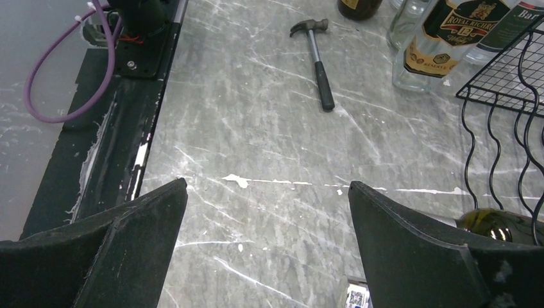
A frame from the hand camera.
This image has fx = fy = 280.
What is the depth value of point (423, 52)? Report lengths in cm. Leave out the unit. 35.6
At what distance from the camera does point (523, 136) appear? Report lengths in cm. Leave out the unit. 40.8
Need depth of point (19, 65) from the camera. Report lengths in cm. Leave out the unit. 40.7
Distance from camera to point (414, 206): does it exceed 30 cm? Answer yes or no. Yes.
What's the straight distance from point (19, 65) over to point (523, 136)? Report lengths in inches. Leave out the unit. 29.6
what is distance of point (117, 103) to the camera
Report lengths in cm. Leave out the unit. 39.2
